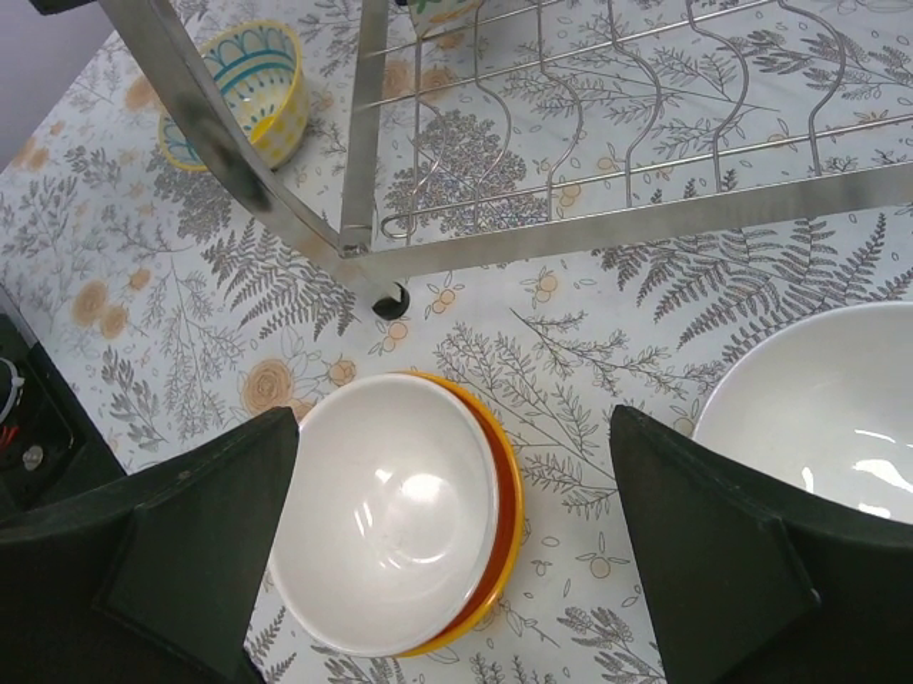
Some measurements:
If I wanted my jaws lined up with the yellow-dot bowl seen at (251, 60), how far would I slide sideways? To be in line with the yellow-dot bowl seen at (251, 60), the fingertips should slide 154 millimeters left.
From the wrist camera, does the white bowl seen at (385, 535) show up left or right of the gripper? To grasp the white bowl seen at (385, 535), the jaws have to slide left.
How far away along the pointing direction is the yellow-dot bowl seen at (251, 60) from the gripper fingertips? Counting only the direction the gripper points, the yellow-dot bowl seen at (251, 60) is ahead of the jaw tips by 351 millimeters.
